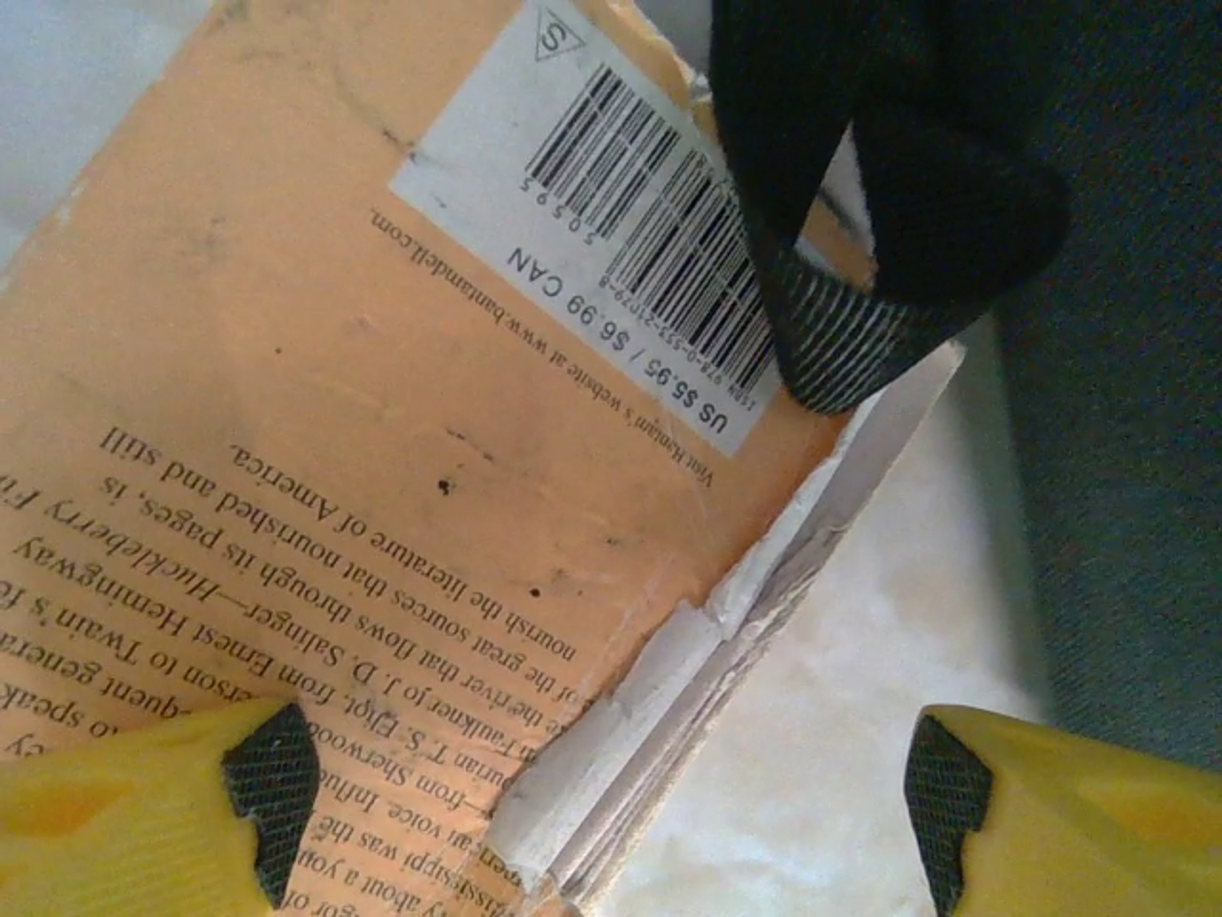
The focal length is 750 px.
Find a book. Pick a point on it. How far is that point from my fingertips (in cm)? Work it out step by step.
Where the fingertips would meet: at (604, 739), depth: about 9.4 cm
Book: at (382, 478), depth: about 9.5 cm
Forward = object depth - fingertip depth = 9.5 - 9.4 = 0.1 cm
Right of the fingertips: about -2.8 cm
Down from the fingertips: about -3.3 cm
Total distance = sqrt(forward^2 + right^2 + down^2) = sqrt(0.1^2 + (-2.8)^2 + (-3.3)^2) = 4.3 cm
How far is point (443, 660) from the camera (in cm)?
10.1
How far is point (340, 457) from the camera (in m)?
0.09
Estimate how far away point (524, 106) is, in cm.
9.5
